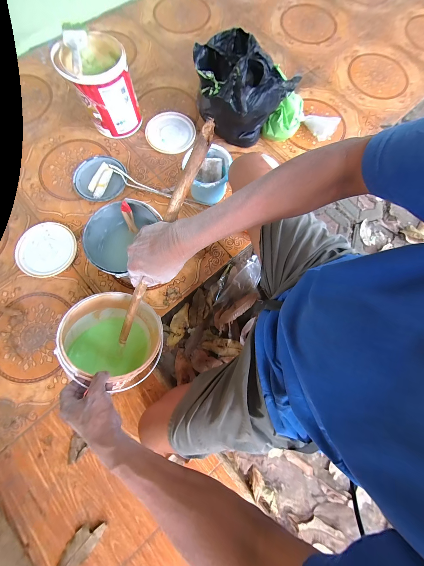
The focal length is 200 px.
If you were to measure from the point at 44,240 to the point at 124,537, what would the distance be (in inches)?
33.05

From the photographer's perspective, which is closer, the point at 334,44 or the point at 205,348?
the point at 205,348

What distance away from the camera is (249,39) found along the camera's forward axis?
1.785 ft

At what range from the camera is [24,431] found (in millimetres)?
538

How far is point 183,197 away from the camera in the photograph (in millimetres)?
276

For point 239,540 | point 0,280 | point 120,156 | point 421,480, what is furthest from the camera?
point 120,156

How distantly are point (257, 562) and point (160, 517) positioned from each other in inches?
4.21

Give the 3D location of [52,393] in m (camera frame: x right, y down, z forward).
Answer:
(-0.444, 0.308, 0.561)

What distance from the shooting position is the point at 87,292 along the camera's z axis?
0.617 m

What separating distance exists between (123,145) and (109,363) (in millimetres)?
751

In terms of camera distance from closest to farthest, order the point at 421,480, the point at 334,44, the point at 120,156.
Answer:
1. the point at 421,480
2. the point at 120,156
3. the point at 334,44

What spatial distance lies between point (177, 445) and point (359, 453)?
1.144ft

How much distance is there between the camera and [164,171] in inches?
28.30

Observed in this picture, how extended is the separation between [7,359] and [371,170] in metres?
0.893

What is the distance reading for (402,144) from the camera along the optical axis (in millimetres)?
184

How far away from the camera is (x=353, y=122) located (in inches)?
31.10

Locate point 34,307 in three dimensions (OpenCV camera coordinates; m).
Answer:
(-0.537, 0.073, 0.608)

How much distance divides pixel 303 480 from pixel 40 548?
674 millimetres

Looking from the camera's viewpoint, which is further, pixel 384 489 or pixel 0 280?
pixel 0 280

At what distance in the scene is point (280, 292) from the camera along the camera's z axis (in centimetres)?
40.4

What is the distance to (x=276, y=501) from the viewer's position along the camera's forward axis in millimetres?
533

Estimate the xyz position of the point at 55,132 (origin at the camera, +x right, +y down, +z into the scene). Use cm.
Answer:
(-58.5, -56.2, 75.0)
